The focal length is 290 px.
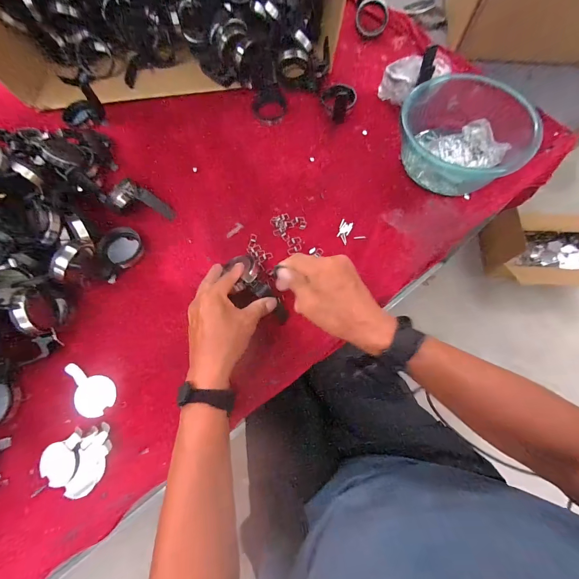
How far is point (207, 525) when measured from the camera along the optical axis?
0.281 metres

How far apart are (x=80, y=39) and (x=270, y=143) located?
0.472 m

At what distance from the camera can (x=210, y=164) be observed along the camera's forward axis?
1.864ft

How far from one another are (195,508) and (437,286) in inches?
40.92

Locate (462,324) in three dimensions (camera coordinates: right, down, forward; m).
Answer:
(0.633, 0.127, 1.072)

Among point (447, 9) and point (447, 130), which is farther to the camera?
point (447, 9)

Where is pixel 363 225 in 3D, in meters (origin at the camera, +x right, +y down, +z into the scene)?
(0.128, -0.110, 0.504)

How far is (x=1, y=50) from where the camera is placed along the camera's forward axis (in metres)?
0.560

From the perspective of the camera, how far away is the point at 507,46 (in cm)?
55.6

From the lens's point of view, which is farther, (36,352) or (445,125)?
(445,125)

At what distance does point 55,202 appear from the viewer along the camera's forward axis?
45.7 centimetres

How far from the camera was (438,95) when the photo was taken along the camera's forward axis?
0.520m

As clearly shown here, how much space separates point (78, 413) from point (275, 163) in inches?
20.38

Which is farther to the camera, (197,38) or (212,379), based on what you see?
(197,38)

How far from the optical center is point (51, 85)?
619 millimetres

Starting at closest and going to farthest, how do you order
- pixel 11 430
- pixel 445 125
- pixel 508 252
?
pixel 11 430
pixel 445 125
pixel 508 252

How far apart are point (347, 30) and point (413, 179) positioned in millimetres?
397

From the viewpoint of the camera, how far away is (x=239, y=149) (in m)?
0.577

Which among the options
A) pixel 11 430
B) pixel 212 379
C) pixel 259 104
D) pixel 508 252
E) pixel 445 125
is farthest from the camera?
pixel 508 252

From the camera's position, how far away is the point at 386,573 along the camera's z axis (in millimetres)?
340

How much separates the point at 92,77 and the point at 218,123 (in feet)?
0.983

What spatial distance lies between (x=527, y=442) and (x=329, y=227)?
0.375 meters

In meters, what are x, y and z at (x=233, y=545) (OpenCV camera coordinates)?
(-0.055, 0.251, 0.287)
